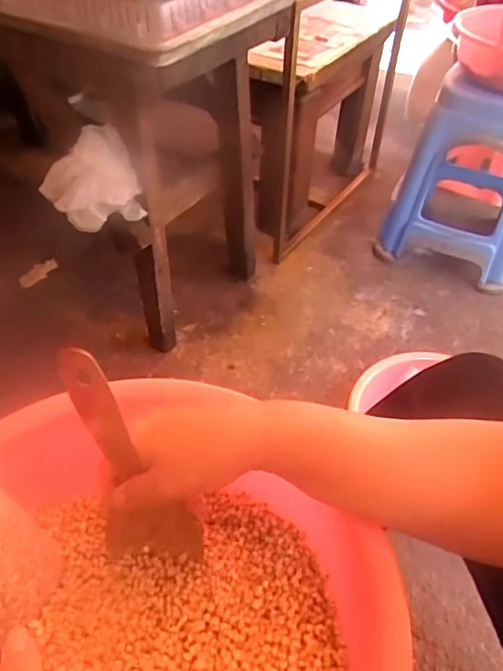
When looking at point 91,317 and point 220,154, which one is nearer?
point 220,154

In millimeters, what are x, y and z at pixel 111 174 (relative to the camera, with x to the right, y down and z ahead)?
(-214, -246, 791)

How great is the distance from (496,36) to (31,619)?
133.3 centimetres

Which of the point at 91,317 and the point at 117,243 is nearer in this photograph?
the point at 117,243

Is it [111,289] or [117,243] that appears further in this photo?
[111,289]

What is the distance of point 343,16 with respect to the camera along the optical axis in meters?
1.432

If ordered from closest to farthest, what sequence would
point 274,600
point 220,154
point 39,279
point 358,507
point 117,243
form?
1. point 358,507
2. point 274,600
3. point 117,243
4. point 220,154
5. point 39,279

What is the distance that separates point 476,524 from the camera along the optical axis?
31.2cm

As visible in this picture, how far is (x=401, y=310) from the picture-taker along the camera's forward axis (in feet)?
4.040

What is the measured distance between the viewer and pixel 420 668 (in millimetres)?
730

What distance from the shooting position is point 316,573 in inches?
14.76

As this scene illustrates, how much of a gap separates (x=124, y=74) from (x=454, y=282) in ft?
3.098

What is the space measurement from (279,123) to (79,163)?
600 mm

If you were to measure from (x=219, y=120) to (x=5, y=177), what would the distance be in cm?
60.0

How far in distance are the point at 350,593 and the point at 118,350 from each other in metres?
0.862

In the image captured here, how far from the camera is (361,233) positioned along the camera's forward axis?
1462mm

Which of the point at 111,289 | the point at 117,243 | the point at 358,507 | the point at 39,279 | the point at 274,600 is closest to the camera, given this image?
the point at 358,507

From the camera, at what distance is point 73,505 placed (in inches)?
16.31

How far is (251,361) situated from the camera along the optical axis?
110.7 centimetres

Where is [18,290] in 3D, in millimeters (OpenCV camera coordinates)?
(-554, -108, 1236)

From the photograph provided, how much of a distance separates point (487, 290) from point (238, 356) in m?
0.664

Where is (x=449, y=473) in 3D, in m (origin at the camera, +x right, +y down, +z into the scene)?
(0.121, 0.084, 0.317)

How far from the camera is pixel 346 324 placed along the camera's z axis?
119.3 centimetres
